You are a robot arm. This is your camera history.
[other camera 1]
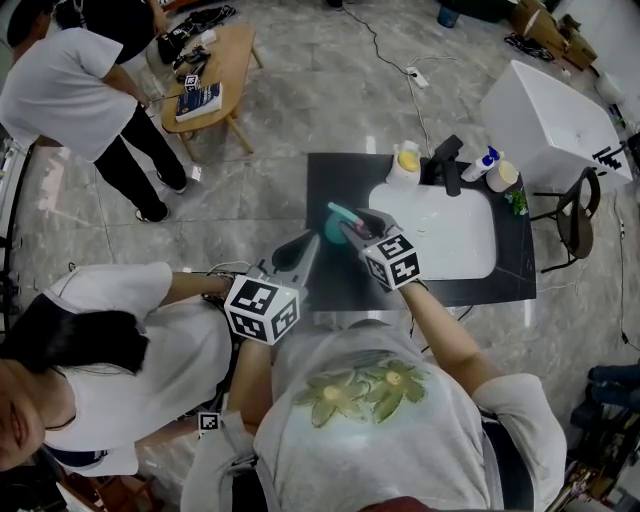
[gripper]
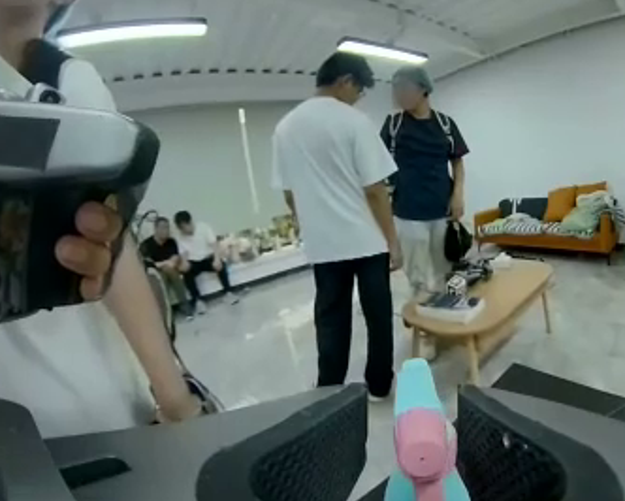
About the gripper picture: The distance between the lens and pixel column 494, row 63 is 2.79m.
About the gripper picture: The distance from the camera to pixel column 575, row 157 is 2.18m.
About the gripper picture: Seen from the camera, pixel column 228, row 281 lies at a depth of 3.49m.
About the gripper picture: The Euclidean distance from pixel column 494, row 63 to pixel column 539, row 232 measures 2.39m.
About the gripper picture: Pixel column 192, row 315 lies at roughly 3.18m from the camera.
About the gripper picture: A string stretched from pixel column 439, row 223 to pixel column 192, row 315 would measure 2.82m.
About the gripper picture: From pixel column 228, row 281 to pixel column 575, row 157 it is 4.30m.
